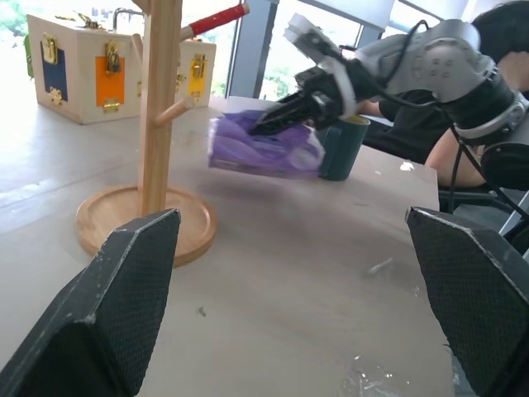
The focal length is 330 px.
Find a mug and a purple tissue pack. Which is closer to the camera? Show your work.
Mug: pixel (340, 140), depth ≈ 45.7 cm
Purple tissue pack: pixel (293, 153), depth ≈ 36.7 cm
Comparison: 36.7 < 45.7
Closer to the camera: purple tissue pack
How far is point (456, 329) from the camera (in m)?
0.07
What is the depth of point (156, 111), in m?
0.23
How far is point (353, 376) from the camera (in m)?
0.21
